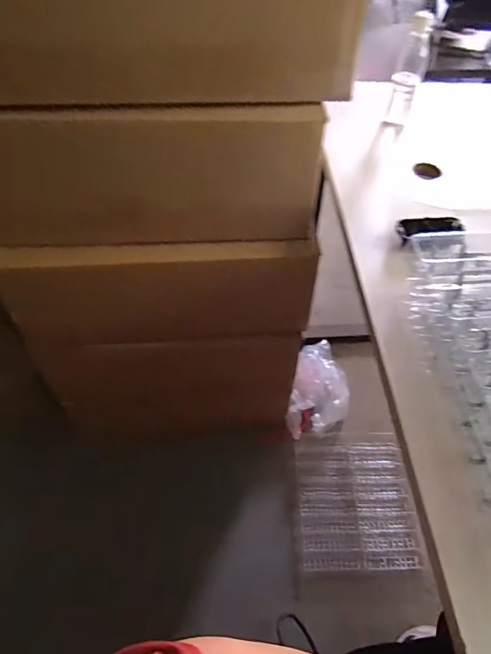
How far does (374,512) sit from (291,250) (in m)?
0.722

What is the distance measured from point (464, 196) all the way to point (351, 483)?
752 millimetres

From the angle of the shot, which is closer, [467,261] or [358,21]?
[467,261]

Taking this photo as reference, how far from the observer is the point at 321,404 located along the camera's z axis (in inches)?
50.32

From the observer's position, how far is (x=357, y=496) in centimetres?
114.5

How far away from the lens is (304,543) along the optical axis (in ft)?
3.484

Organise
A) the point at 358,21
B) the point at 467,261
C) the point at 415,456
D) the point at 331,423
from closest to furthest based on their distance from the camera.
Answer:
1. the point at 415,456
2. the point at 467,261
3. the point at 358,21
4. the point at 331,423

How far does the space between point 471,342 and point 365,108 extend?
2.089 ft

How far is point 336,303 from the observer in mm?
1646

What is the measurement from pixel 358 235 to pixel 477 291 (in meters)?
0.233

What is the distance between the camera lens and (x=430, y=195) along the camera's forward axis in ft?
2.786

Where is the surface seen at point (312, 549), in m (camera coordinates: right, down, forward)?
(0.181, 0.591, 1.047)

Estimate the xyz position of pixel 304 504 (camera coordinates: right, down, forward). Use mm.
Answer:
(169, 500, 1133)

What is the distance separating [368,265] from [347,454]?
686 mm

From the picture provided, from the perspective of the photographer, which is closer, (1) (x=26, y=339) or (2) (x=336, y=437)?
(1) (x=26, y=339)

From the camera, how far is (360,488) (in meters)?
1.160

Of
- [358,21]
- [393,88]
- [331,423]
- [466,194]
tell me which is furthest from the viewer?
[331,423]

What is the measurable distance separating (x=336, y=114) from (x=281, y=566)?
1.028 m

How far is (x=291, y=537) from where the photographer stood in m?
1.062

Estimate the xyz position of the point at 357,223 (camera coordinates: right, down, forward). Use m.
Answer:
(0.194, -0.158, 0.790)

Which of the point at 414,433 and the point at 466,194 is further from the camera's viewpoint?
the point at 466,194

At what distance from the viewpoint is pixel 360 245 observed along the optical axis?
76.0 cm

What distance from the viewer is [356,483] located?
3.838 feet
